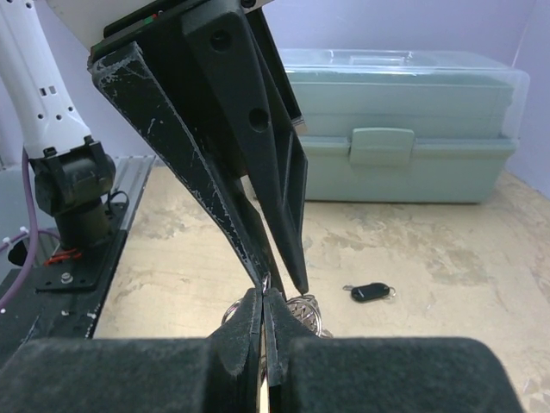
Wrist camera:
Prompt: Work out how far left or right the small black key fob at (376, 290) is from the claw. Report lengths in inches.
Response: 5.2 right

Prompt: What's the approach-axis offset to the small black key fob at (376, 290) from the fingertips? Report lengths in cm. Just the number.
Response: 15.8

